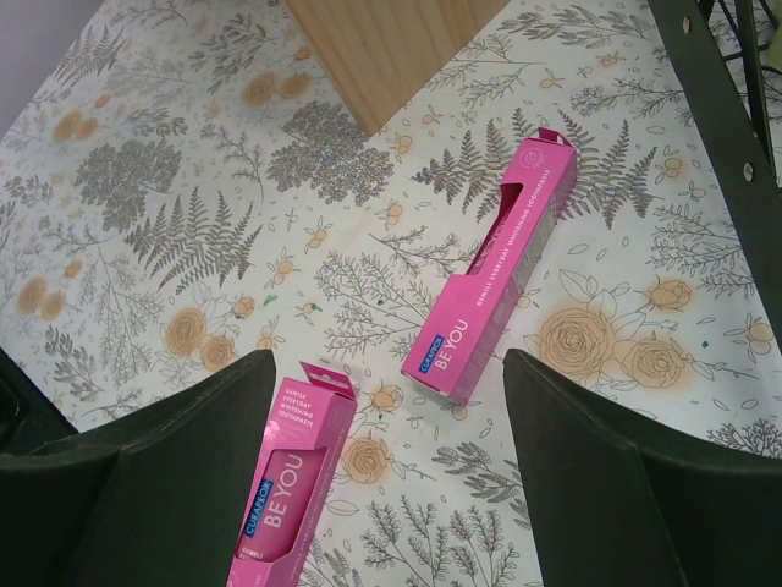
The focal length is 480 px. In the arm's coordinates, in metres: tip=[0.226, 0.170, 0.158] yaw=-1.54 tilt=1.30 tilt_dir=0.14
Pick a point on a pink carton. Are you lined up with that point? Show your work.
Pink carton: at (457, 339)
Where the gripper would land, going straight down: (482, 426)
Error right in the image ≈ -0.003 m
Error up in the image ≈ 0.040 m
Image right, in the arm's axes = (cos(yaw), sin(yaw)) = (cos(-1.54), sin(-1.54)) = (0.031, -1.000)
Image up, in the arm's axes = (-sin(yaw), cos(yaw)) = (1.000, 0.031)
Move = error right × image right + error up × image up = -0.003 × (0.031, -1.000) + 0.040 × (1.000, 0.031) = (0.040, 0.004) m
Goal = tip + move = (0.226, 0.170) + (0.040, 0.004) = (0.266, 0.174) m
Distance to move = √(0.040² + 0.004²) = 0.040 m
Lined up (within 0.02 m)? 0.040 ≥ 0.02, so no
